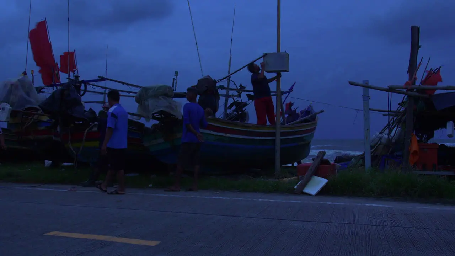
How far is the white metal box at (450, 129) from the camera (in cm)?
963.3
